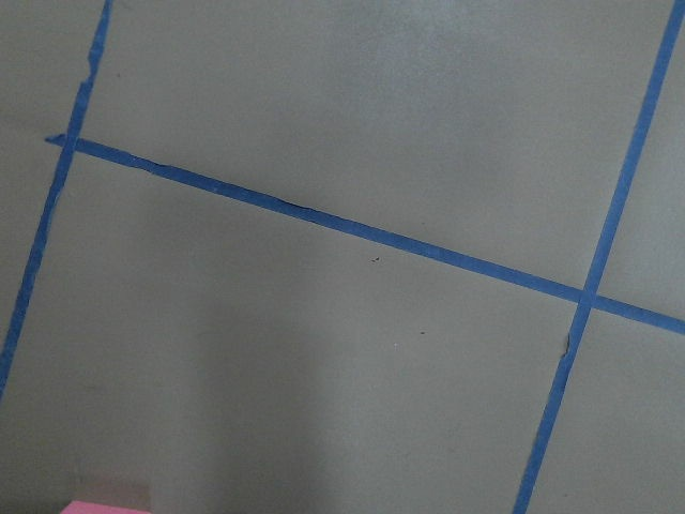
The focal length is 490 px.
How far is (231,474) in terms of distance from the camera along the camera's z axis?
0.369m

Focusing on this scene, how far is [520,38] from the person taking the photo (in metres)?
0.363

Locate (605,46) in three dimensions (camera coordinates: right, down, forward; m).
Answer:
(0.192, -0.154, 0.363)

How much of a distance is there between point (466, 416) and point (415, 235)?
140mm

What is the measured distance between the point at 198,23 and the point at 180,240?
0.525 feet

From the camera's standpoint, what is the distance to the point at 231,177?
1.198 ft

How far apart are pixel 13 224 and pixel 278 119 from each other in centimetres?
21.1

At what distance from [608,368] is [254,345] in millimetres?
264

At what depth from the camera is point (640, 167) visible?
1.199ft

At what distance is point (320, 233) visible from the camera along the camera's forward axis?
36.6 centimetres

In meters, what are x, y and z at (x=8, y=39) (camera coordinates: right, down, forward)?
(-0.248, -0.160, 0.363)

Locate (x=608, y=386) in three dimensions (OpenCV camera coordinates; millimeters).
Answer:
(197, 97, 369)

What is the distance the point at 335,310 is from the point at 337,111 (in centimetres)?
14.6

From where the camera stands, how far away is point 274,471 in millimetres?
369

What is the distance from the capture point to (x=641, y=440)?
1.213 feet

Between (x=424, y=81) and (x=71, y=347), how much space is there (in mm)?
327

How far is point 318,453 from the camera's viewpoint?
1.212 feet

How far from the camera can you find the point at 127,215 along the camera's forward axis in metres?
0.365
